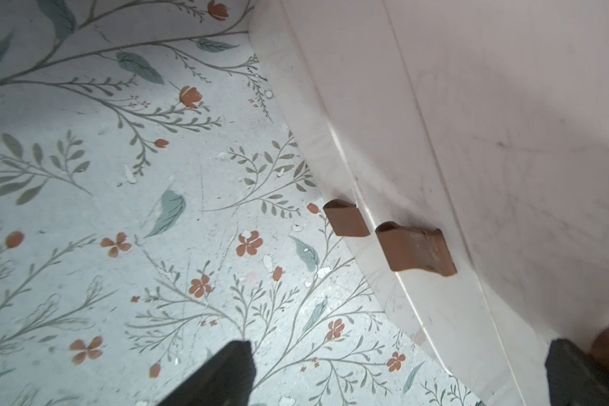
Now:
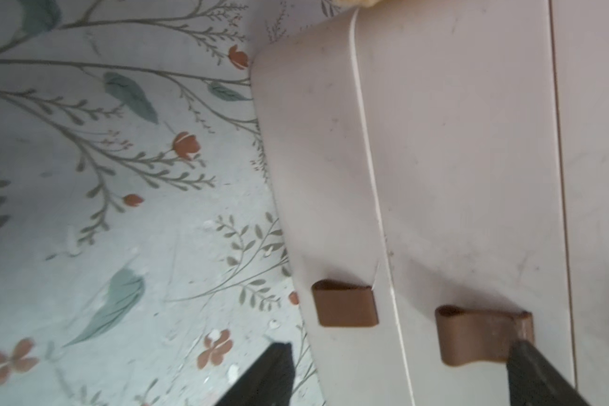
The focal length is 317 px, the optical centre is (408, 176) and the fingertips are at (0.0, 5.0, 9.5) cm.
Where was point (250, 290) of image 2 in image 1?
[270, 202]
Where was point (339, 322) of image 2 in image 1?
[344, 233]
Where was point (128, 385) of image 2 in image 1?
[190, 263]
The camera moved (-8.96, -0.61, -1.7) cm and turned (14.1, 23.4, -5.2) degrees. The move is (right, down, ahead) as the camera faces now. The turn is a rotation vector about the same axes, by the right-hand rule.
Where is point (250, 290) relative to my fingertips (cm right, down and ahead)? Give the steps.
In image 1: (270, 202)
Lens distortion: small
With the camera's turn undone = (270, 202) rotated by (-14.1, -23.4, 5.2) degrees = (44, 284)
Disparity in x = 44 - 250 = -206 px
Pixels from centre = 44 - 408 = -364 px
Depth = (focal length × move right - pixels from centre × move ahead) / disparity = (317 × (-8.96) - (-364) × (-1.7)) / (-206) = (-2840.32 - 618.8) / (-206) = -3459.12 / (-206) = 16.8 cm
Right of the camera ≈ -8.3 cm
Down from the camera ≈ 5.6 cm
Offset = (right, down, depth) - fingertips = (-8.3, 5.6, 16.8) - (0.0, 5.0, 9.5) = (-8.3, 0.6, 7.3) cm
Would the fingertips close on that exact spot? no
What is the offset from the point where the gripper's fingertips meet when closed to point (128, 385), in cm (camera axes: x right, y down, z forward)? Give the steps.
In image 1: (190, 263)
Lens distortion: small
With the camera's turn undone = (190, 263) rotated by (-14.1, -23.4, 5.2) degrees = (-186, 398)
Disparity in x = -186 - 128 = -314 px
Pixels from centre = -186 - 408 = -594 px
Depth = (focal length × move right - pixels from centre × move ahead) / disparity = (317 × (-8.96) - (-594) × (-1.7)) / (-314) = (-2840.32 - 1009.8) / (-314) = -3850.12 / (-314) = 12.3 cm
Right of the camera ≈ -10.8 cm
Down from the camera ≈ 7.6 cm
Offset = (right, down, depth) - fingertips = (-10.8, 7.6, 12.3) - (0.0, 5.0, 9.5) = (-10.8, 2.6, 2.8) cm
Would the fingertips close on that exact spot? no
